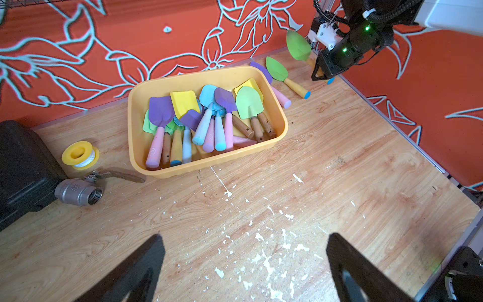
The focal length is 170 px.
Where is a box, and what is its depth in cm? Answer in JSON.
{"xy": [225, 78], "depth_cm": 48.3}
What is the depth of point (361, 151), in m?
0.480
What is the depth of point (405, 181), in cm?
44.8
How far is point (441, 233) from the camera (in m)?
0.392
